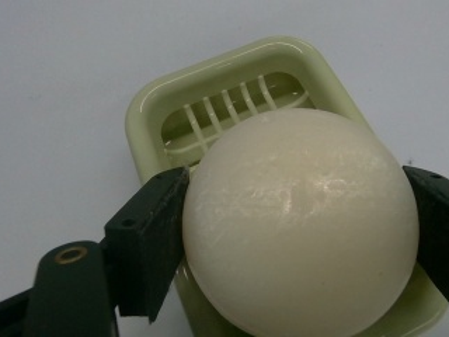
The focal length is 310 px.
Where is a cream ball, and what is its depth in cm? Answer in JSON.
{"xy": [302, 230], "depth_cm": 7.0}
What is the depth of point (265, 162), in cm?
7.6
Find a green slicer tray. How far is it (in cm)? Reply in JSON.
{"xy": [274, 75], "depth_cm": 13.6}
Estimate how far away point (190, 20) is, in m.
0.176
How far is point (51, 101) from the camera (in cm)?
15.9
